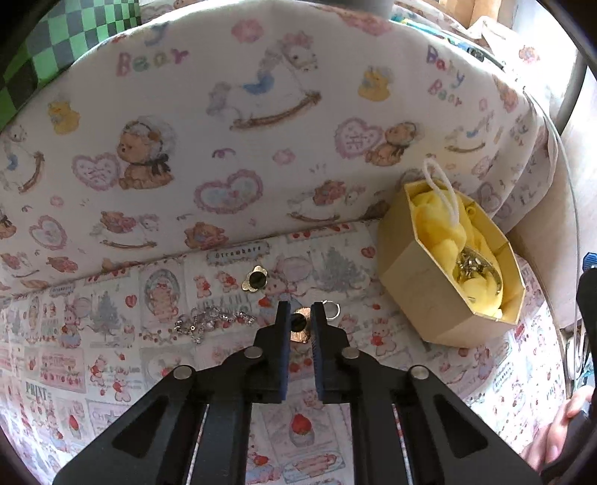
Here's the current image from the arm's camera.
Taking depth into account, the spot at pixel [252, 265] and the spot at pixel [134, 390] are 12.1 cm apart.
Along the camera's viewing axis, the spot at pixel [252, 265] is 15.0 cm out.
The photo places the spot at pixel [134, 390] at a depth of 9.8 cm.
